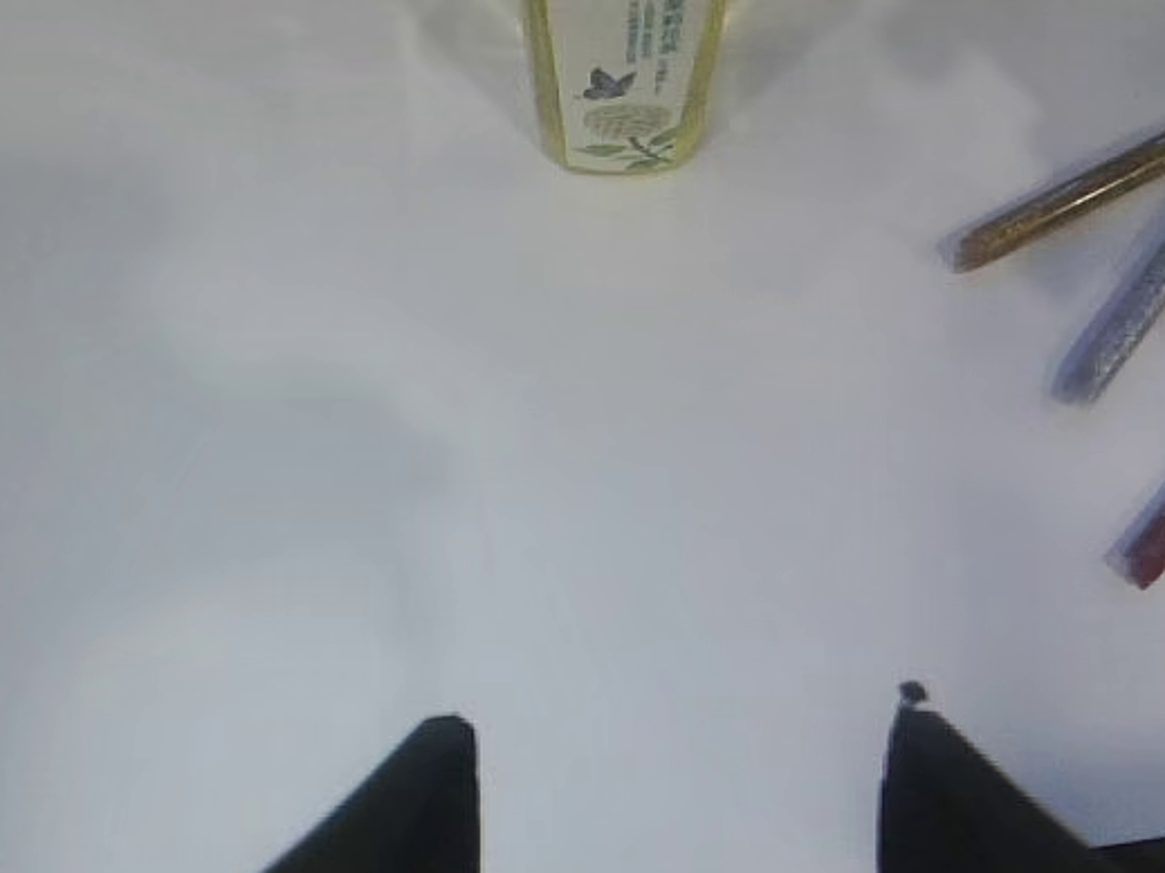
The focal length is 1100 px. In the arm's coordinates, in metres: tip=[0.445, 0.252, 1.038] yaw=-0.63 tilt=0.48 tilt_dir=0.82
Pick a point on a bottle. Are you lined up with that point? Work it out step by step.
Bottle: pixel (620, 66)
Where the gripper would land: (622, 672)
Offset right in the image ≈ -0.003 m
Offset up in the image ≈ 0.181 m
Image right, in the arm's axes = (cos(yaw), sin(yaw)) = (cos(-0.63), sin(-0.63)) = (0.808, -0.589)
Image up, in the arm's axes = (-sin(yaw), cos(yaw)) = (0.589, 0.808)
Move = offset right × image right + offset up × image up = -0.003 × (0.808, -0.589) + 0.181 × (0.589, 0.808) = (0.104, 0.148) m
Target = tip + move = (0.445, 0.252) + (0.104, 0.148) = (0.549, 0.400) m
Length of the move = √(0.104² + 0.148²) = 0.181 m
Lined up (within 0.02 m)? 0.181 ≥ 0.02, so no
